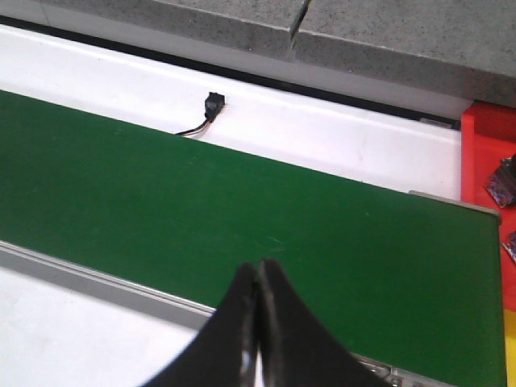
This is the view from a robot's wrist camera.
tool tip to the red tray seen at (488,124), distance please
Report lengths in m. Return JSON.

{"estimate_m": 0.448}

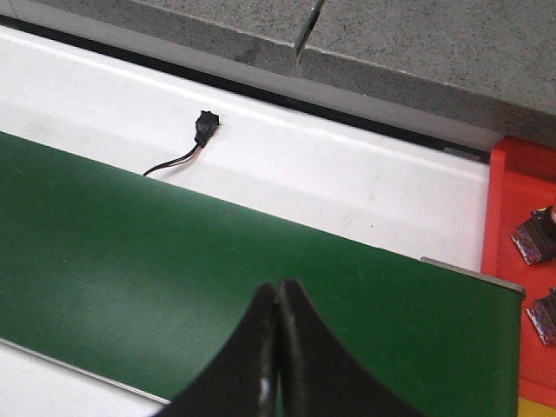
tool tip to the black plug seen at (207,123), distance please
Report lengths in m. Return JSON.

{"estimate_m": 0.358}

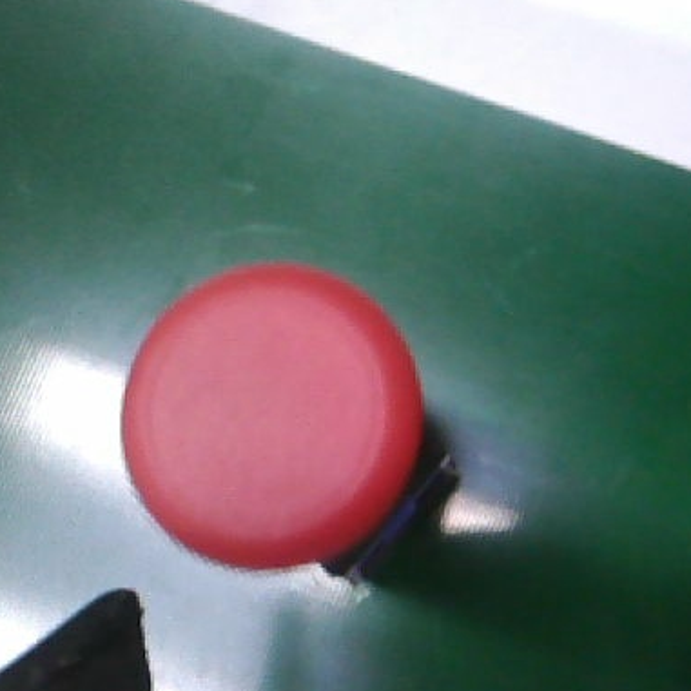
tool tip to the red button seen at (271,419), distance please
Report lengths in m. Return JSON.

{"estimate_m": 0.047}

